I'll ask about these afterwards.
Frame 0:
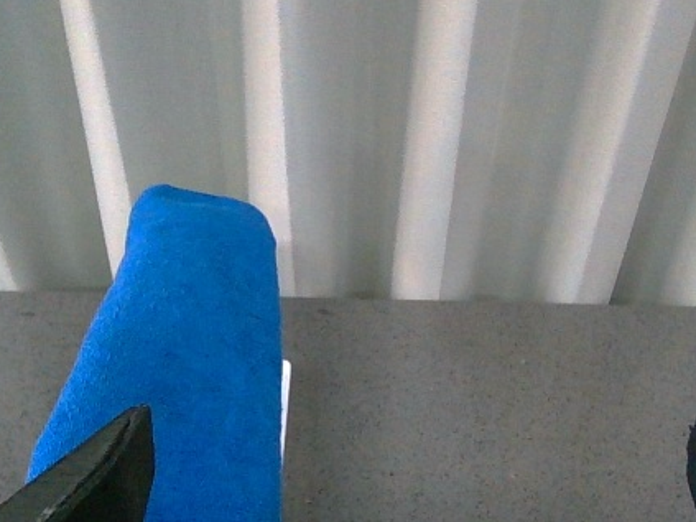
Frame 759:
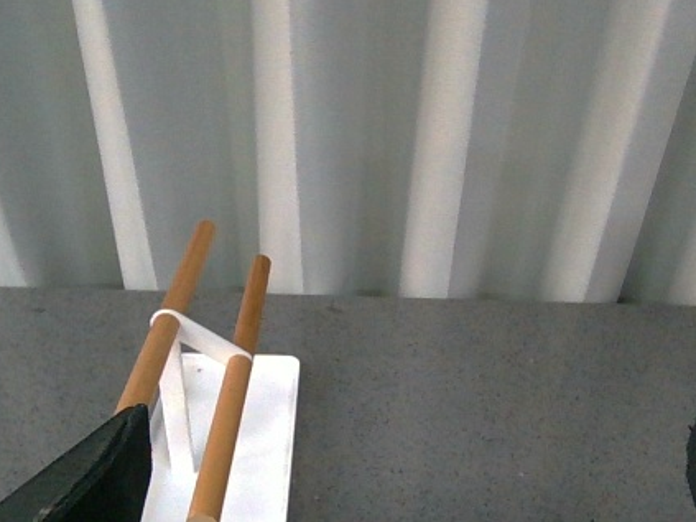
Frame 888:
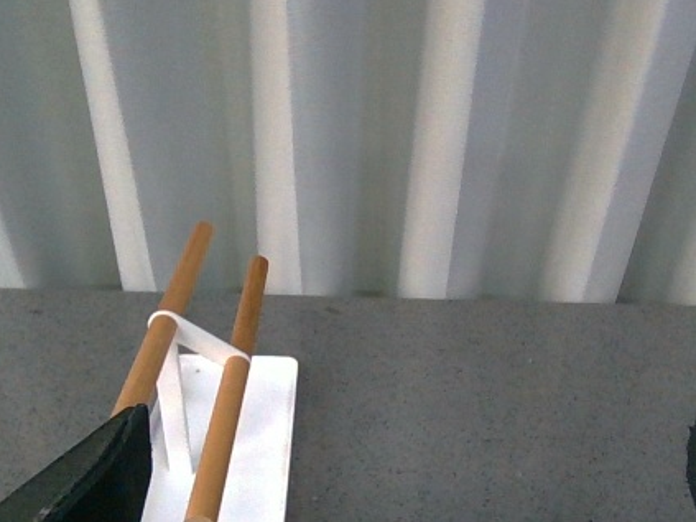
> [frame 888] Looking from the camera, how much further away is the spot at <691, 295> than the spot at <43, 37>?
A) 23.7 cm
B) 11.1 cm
B
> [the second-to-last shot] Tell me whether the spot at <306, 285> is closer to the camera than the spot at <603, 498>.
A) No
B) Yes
A
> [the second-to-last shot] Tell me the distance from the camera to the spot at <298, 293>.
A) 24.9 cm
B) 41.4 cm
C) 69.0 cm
C
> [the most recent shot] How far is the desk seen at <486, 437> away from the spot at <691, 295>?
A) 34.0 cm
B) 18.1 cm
A
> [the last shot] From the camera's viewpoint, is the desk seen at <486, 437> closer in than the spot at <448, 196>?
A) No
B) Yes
B
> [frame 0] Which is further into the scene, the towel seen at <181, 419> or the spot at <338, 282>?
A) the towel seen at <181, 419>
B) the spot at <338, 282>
B
